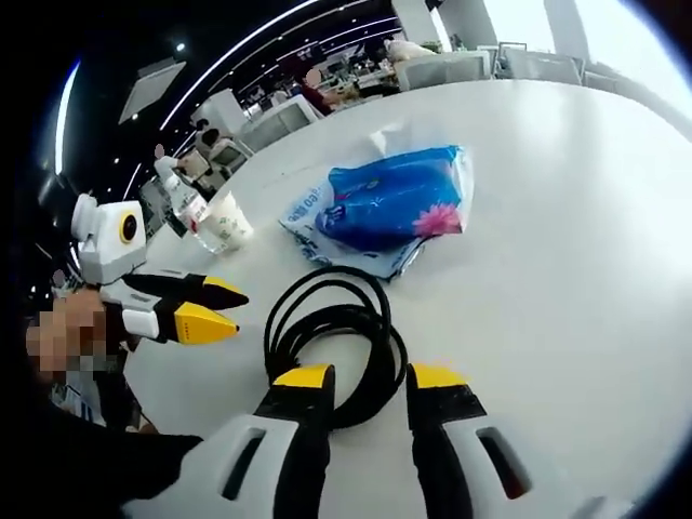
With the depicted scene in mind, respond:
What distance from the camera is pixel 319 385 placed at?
8.3cm

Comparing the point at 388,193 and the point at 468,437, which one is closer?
the point at 468,437

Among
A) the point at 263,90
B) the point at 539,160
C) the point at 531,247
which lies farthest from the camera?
the point at 263,90

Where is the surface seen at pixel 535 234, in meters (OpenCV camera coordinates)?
(0.167, -0.028, 0.174)

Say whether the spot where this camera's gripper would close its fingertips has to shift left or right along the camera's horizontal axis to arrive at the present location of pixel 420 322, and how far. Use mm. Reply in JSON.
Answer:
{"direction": "right", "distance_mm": 34}

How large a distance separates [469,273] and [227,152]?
3.230m

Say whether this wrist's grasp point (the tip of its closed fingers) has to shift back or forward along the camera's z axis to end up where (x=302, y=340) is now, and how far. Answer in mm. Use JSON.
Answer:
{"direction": "forward", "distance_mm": 61}

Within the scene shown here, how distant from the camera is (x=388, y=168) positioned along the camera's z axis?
0.186 meters

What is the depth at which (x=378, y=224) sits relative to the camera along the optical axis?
19.4 cm

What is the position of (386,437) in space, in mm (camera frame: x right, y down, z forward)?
(16, 122, 124)

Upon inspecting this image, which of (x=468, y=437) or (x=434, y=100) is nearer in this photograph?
(x=468, y=437)

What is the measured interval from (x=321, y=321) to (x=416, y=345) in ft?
0.270

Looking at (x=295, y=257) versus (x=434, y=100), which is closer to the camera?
(x=295, y=257)

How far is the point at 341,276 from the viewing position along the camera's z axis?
0.750 feet

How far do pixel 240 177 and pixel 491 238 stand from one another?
887 millimetres

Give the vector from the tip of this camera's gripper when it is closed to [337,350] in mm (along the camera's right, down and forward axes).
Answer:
(-32, 19, 53)

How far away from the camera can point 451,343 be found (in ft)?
0.497

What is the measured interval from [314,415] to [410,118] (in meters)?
0.609

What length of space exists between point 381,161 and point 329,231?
0.088 metres

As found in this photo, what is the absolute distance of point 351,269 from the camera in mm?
214

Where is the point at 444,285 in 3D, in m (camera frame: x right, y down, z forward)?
(0.069, 0.020, 0.182)

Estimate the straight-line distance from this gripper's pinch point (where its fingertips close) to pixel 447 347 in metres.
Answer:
0.056

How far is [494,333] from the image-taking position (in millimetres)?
141

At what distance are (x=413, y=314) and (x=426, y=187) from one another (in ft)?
0.335

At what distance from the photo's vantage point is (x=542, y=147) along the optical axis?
0.248 m

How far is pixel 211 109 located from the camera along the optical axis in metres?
3.102

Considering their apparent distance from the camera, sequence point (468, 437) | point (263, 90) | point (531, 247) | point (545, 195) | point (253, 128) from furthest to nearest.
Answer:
1. point (263, 90)
2. point (253, 128)
3. point (545, 195)
4. point (531, 247)
5. point (468, 437)
